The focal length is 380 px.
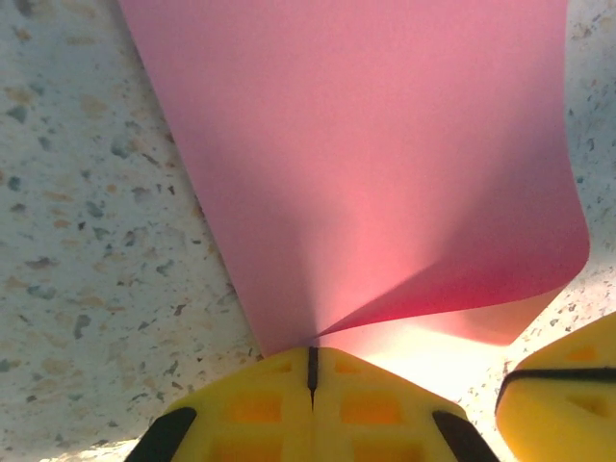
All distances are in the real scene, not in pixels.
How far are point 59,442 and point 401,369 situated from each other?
8.5 cm

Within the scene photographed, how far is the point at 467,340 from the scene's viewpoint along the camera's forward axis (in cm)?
11.8

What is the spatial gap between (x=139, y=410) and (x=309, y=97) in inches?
2.91

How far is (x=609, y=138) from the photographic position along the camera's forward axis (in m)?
0.11

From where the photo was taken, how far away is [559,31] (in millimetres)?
89

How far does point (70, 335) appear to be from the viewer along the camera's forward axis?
6.8 centimetres

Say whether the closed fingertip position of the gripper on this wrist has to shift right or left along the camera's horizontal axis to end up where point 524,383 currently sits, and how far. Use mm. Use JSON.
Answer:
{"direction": "right", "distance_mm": 43}

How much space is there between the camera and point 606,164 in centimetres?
11.5

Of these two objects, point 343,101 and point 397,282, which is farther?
point 397,282

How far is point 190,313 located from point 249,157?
0.03 meters

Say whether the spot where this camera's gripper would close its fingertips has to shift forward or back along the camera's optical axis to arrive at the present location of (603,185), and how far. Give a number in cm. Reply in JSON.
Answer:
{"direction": "forward", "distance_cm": 2.5}

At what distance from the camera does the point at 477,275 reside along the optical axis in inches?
4.30

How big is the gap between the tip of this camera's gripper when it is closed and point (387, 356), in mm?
24

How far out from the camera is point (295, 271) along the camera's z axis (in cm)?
8.3

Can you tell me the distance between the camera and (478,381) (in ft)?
0.42

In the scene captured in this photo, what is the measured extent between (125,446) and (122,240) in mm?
49

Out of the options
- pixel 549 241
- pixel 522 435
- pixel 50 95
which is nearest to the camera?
pixel 50 95

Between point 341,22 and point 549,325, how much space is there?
0.422 ft

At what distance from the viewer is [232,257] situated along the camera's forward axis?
0.08 meters

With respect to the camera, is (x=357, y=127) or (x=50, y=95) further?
(x=357, y=127)

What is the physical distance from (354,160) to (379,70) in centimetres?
1.8

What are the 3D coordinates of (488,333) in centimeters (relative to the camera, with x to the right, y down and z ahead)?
(5.9, 3.4, 12.1)

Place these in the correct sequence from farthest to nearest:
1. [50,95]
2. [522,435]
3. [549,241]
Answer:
[549,241], [522,435], [50,95]

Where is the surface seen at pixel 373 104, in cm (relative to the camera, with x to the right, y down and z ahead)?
(1.4, -2.6, 7.7)

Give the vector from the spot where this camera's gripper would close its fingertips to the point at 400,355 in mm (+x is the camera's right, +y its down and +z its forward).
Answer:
(25, 2, 14)

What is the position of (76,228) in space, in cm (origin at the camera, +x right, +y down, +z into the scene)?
(-3.9, 0.0, 6.2)

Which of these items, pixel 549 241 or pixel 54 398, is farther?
pixel 549 241
